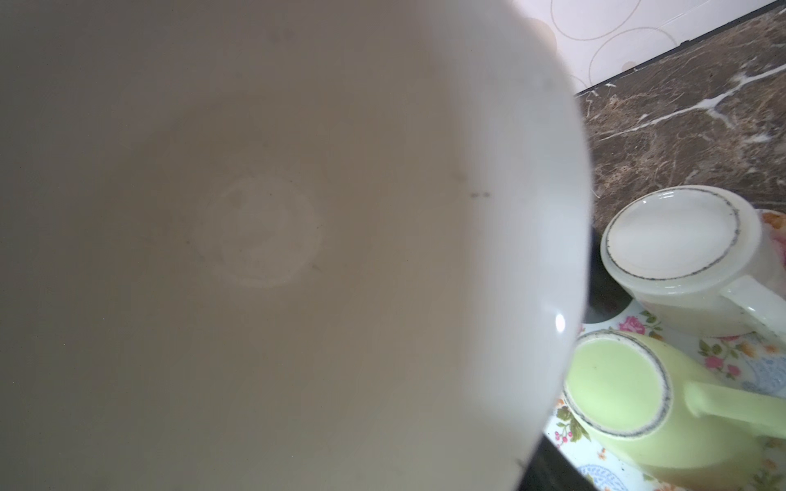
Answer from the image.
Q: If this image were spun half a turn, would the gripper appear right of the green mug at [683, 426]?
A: Yes
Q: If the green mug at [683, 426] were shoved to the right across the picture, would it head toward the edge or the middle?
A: The edge
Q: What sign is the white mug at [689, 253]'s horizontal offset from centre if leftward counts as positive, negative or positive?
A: Negative
